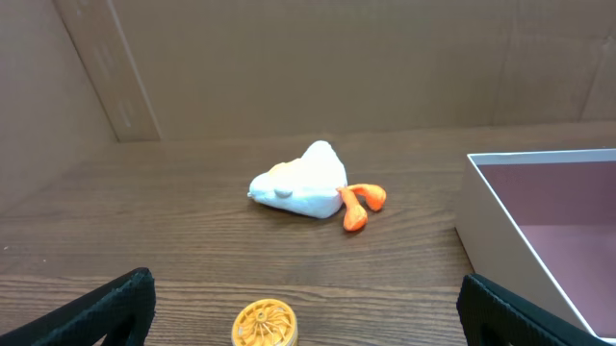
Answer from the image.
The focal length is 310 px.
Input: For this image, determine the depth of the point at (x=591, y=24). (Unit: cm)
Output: 48
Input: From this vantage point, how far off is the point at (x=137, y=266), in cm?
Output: 35
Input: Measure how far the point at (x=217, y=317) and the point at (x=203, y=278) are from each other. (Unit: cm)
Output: 5
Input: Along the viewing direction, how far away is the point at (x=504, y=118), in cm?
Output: 56
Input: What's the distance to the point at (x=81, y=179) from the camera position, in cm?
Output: 55
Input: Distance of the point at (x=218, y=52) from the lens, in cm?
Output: 56
